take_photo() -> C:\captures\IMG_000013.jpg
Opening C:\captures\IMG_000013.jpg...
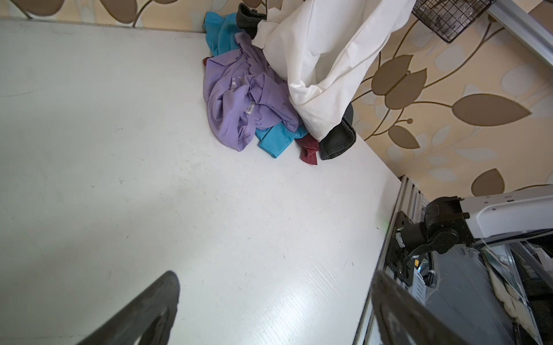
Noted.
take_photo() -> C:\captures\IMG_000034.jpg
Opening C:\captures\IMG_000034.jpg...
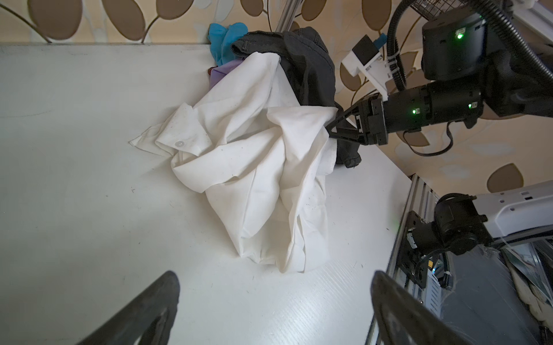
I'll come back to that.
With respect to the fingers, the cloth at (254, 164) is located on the left.
